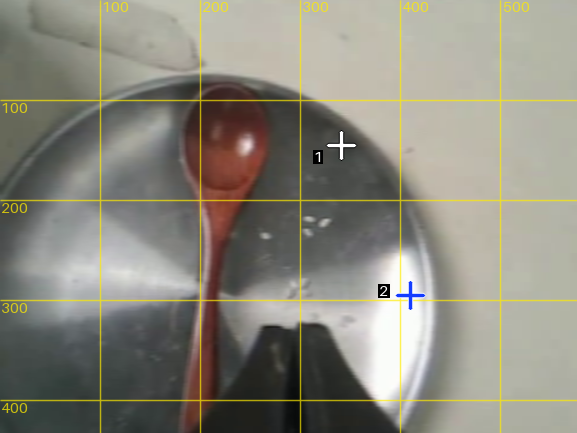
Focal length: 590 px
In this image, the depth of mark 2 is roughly 0.277 meters.
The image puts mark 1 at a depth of 0.285 meters.
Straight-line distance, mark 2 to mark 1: 0.079 meters.
